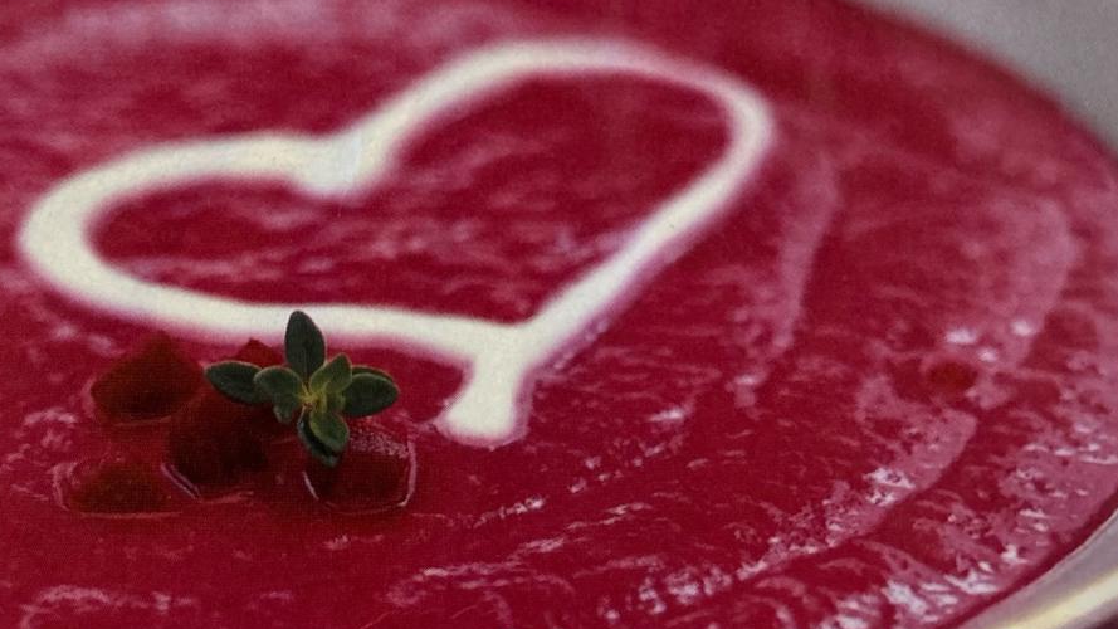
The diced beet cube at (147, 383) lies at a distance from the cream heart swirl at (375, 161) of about 6.0 centimetres.
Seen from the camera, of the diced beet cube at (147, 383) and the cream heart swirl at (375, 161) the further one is the cream heart swirl.
